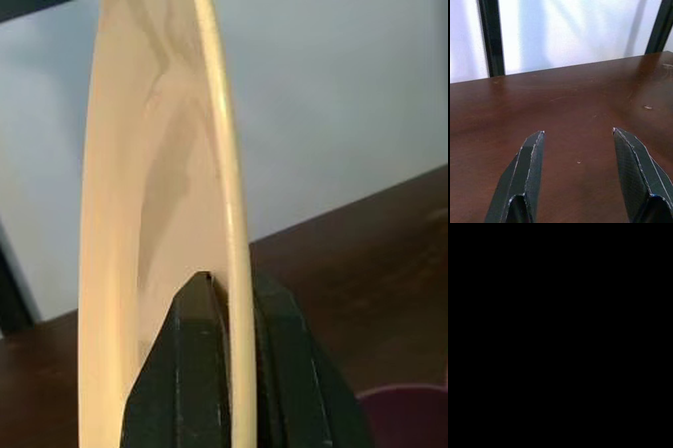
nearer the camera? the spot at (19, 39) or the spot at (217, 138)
The spot at (217, 138) sits closer.
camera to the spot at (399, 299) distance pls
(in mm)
Roughly 482 millimeters from the viewpoint.
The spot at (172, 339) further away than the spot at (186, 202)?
no
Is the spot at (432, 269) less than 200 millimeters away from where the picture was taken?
no
